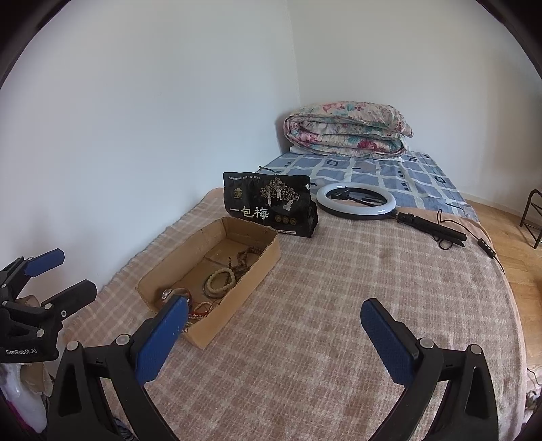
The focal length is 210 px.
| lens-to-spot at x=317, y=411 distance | 7 inches |
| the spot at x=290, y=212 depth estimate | 18 inches |
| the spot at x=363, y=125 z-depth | 37 inches |
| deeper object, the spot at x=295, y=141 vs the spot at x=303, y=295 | the spot at x=295, y=141 |
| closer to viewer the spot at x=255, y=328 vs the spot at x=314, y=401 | the spot at x=314, y=401 |
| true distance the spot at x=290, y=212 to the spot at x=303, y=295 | 8 inches |
